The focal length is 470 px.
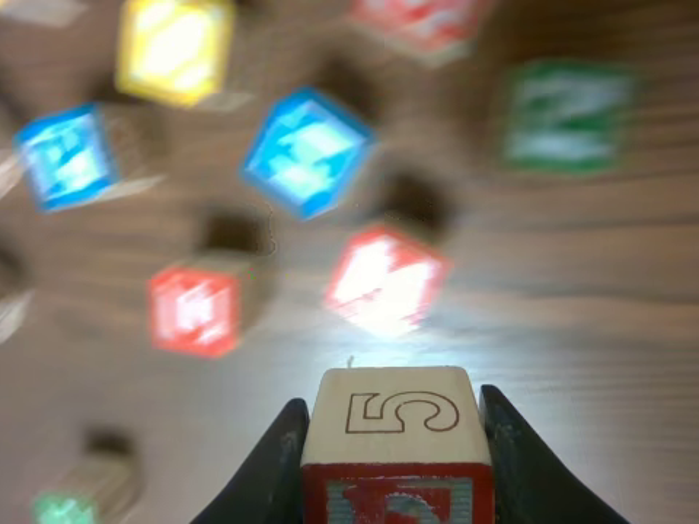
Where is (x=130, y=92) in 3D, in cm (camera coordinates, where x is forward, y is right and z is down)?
(19.9, -9.0, -7.0)

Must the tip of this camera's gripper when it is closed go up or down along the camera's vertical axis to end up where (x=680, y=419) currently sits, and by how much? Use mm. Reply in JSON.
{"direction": "down", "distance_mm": 28}

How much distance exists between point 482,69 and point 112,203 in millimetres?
165

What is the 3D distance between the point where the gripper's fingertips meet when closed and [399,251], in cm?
7.3

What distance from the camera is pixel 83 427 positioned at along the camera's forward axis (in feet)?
0.84

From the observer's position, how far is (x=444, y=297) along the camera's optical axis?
0.19 meters

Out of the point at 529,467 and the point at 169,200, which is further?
the point at 169,200

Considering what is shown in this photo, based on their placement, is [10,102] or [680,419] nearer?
[680,419]

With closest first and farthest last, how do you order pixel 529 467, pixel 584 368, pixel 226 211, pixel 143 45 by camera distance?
pixel 529 467, pixel 143 45, pixel 584 368, pixel 226 211

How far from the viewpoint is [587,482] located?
0.19 m

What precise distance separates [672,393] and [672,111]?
4.19 inches

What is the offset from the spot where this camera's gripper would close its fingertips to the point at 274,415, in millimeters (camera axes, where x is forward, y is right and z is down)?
(129, -41, 37)

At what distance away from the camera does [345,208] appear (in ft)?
0.62

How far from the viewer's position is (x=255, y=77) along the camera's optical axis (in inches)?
7.23

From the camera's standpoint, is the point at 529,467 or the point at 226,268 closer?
the point at 529,467

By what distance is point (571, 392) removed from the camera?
0.607 feet

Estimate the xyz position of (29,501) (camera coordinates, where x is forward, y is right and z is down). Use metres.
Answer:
(0.281, -0.182, 0.137)

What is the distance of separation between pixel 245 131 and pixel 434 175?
77 millimetres

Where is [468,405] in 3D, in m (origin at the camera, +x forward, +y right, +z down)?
(0.085, 0.022, 0.026)

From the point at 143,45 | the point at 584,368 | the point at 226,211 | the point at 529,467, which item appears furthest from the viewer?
the point at 226,211

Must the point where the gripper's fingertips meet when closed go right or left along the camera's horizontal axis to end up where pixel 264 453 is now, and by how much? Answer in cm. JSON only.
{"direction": "left", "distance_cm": 1.9}

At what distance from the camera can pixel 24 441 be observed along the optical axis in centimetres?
26.9

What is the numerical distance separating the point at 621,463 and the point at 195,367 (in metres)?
0.19

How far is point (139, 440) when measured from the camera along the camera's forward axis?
0.25 metres

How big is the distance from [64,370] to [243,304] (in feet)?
0.40

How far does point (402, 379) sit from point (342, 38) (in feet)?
0.43

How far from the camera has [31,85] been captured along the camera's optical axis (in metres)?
0.21
